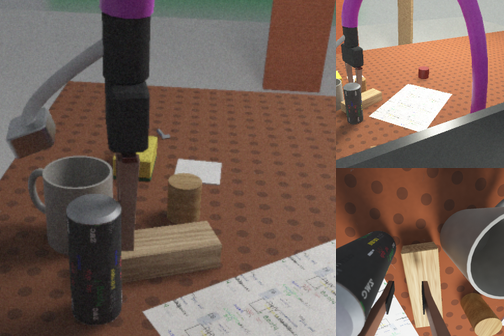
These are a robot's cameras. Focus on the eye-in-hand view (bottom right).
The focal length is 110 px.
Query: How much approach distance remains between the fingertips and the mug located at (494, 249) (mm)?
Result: 39 millimeters
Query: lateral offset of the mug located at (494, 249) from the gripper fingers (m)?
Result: 0.129 meters right
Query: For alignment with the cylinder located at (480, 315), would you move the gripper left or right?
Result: Right
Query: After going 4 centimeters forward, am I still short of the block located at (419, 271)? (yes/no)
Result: No
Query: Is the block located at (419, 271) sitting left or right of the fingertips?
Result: Right
